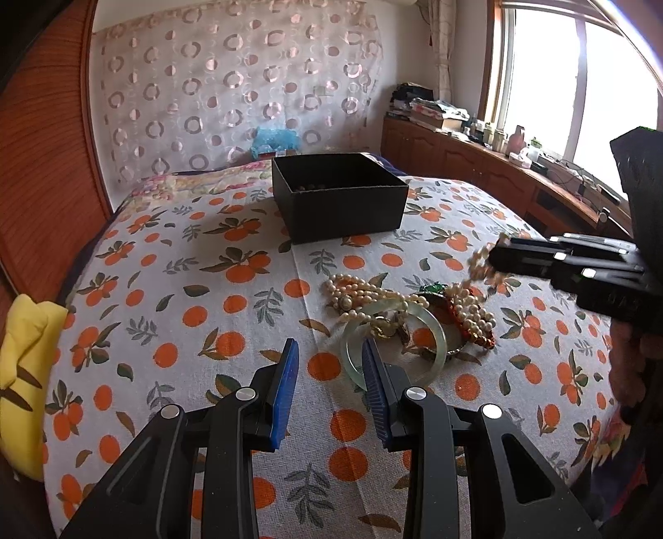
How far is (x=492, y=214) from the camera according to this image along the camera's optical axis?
0.365 meters

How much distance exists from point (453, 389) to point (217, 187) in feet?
4.067

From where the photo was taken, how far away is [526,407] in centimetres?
13.3

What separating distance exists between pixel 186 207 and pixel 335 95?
1982 mm

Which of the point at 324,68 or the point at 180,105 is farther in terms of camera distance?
the point at 324,68

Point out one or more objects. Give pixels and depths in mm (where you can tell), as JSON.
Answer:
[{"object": "yellow cushion", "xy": [25, 365]}, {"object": "red bead bracelet", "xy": [477, 335]}, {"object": "open black box", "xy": [343, 207], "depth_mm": 243}, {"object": "wooden headboard", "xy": [46, 165]}, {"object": "green brooch", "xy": [432, 288], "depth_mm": 207}, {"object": "orange-print bedspread", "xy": [174, 290], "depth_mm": 198}]

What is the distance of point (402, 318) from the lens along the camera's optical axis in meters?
0.175

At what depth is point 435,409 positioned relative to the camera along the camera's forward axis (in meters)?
0.067

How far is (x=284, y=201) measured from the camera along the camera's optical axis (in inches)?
10.29

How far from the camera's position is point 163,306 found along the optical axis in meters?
0.184

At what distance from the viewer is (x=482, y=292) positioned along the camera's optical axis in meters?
0.221

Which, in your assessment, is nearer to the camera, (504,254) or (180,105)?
(504,254)

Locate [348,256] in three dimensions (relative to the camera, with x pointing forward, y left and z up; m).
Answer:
(0.247, -0.017, 0.025)

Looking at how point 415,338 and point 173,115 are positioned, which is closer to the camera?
point 415,338

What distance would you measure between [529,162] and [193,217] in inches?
64.44

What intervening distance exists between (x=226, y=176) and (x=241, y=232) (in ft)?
3.671

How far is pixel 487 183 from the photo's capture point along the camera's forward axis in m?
1.220

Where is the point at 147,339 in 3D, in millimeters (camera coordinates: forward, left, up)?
(159, 144, -45)
